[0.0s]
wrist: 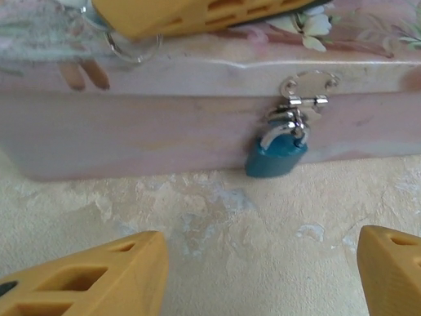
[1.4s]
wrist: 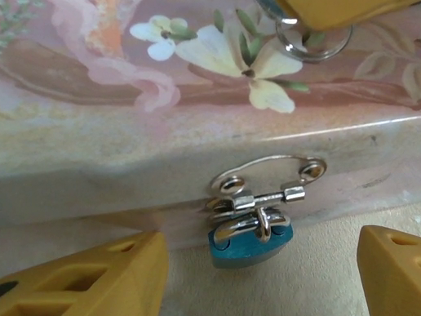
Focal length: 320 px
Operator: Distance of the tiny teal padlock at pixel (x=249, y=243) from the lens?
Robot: 9.4 centimetres.
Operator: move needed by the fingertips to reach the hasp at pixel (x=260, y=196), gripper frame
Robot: 0.0 centimetres to the right, then 2.2 centimetres up, then 0.7 centimetres back.
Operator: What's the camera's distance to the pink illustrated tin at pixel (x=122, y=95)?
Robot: 5.6 centimetres.
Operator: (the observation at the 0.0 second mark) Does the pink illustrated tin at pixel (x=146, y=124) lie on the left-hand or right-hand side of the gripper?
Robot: Left.
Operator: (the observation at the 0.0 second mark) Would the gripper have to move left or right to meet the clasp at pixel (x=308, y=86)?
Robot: Right.
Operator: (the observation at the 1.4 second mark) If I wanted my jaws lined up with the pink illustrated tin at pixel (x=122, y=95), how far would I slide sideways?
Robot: 2.4 centimetres to the left.
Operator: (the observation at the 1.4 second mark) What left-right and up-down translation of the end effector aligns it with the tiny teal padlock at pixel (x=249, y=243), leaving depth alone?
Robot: 0.3 centimetres to the left, then 0.1 centimetres down.
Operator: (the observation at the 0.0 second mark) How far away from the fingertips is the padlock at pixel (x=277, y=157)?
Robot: 5.4 centimetres.
